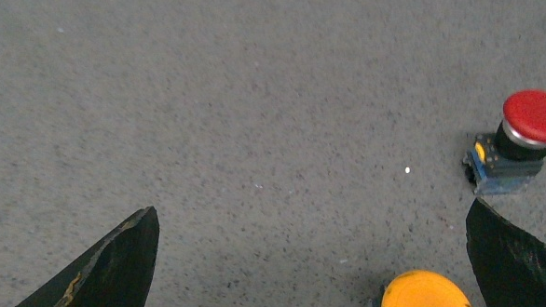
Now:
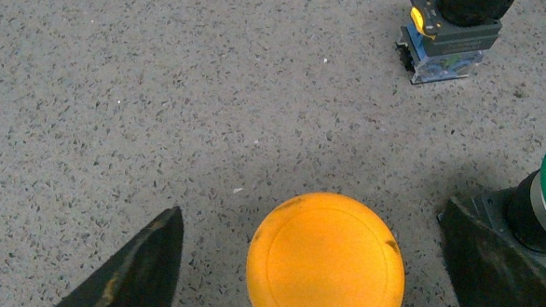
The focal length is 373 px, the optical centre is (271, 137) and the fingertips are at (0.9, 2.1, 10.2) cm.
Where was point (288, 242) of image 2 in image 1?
[409, 299]
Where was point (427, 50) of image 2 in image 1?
[486, 173]
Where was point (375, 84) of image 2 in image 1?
[446, 191]
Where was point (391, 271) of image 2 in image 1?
out of view
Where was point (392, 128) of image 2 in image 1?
[459, 227]
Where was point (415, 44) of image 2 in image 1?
[477, 166]
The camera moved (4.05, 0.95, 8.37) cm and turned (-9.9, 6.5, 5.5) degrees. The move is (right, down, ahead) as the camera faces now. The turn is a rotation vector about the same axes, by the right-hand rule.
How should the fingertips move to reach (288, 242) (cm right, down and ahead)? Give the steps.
In image 1: (409, 299)
Lens distortion: small
Corrected for the turn = (409, 299) rotated by (9.9, -6.5, -5.5) degrees = (367, 212)
Disparity in x = 367 - 288 = 79 px
Pixels from centre = 367 - 271 = 96 px
Depth = (focal length * move right - pixels from centre * move ahead) / disparity = (373 * 4.05 - 96 * 8.37) / 79 = (1510.65 - 803.52) / 79 = 707.13 / 79 = 9.0 cm
Right of the camera = (x - centre x) * depth / focal length = (288 - 271) * 9.0 / 373 = 0.4 cm
Down from the camera = (y - centre y) * depth / focal length = (242 - 137) * 9.0 / 373 = 2.5 cm
Offset = (right, down, depth) - fingertips = (0.4, 2.5, 9.0) - (0.9, 2.1, 10.2) = (-0.5, 0.4, -1.2) cm
Between the fingers? yes
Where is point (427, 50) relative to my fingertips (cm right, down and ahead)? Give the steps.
In image 1: (486, 173)
Lens distortion: small
Corrected for the turn = (486, 173) rotated by (9.9, -6.5, -5.5) degrees = (433, 90)
Disparity in y = 90 - 50 = 40 px
Pixels from centre = 90 - 137 = -47 px
Depth = (focal length * move down - pixels from centre * move ahead) / disparity = (373 * 0.95 - (-47) * 8.37) / 40 = (354.35 - (-393.39)) / 40 = 747.74 / 40 = 18.7 cm
Right of the camera = (x - centre x) * depth / focal length = (427 - 271) * 18.7 / 373 = 7.8 cm
Down from the camera = (y - centre y) * depth / focal length = (50 - 137) * 18.7 / 373 = -4.4 cm
Offset = (right, down, depth) - fingertips = (7.8, -4.4, 18.7) - (0.9, 2.1, 10.2) = (6.9, -6.5, 8.5) cm
Between the fingers? no
